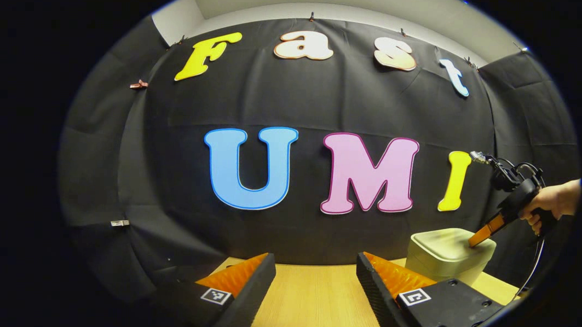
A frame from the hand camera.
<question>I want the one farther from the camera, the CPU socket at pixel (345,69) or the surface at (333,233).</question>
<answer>no CPU socket in this image</answer>
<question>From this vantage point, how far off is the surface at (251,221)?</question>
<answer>61.0 cm</answer>
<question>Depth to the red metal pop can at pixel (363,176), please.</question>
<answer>no red metal pop can in this image</answer>
